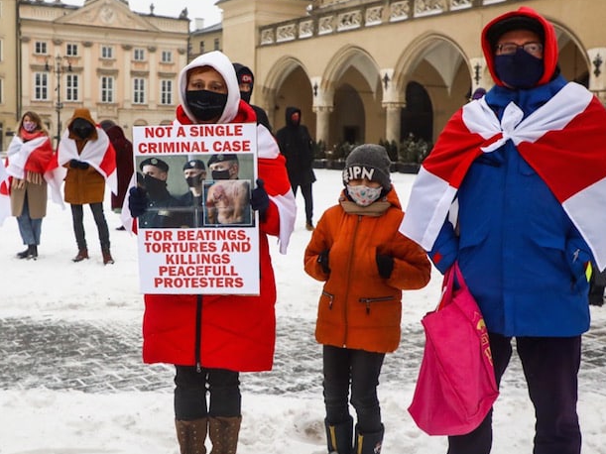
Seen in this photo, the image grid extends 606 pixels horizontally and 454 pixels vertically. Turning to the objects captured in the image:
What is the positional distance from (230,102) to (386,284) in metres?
1.05

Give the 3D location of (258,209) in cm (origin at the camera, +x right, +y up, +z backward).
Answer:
(-18, 7, -309)

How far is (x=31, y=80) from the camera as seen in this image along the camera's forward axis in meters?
58.6

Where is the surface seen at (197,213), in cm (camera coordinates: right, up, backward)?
(-43, 5, -313)

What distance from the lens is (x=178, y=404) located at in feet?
10.7

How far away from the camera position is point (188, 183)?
10.2 feet

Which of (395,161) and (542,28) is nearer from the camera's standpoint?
(542,28)

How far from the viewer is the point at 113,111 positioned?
6205cm

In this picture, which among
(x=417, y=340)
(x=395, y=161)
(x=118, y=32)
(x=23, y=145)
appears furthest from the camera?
(x=118, y=32)

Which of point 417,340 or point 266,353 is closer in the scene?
point 266,353

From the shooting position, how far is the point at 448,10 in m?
26.1

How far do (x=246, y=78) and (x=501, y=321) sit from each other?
10.8 feet

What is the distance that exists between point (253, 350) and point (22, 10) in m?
61.9

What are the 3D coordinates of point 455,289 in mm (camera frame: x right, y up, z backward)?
(591, -246, -3051)

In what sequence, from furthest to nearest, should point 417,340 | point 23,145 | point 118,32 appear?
point 118,32 > point 23,145 > point 417,340

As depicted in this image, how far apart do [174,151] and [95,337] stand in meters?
3.44

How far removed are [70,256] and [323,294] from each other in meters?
7.17

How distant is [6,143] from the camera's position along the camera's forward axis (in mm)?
54895

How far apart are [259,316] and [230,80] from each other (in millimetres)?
985

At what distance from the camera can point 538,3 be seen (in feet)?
76.7

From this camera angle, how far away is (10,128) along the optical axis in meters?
56.4

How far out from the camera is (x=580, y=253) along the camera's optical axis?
9.56ft

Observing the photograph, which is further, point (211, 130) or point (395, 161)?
point (395, 161)
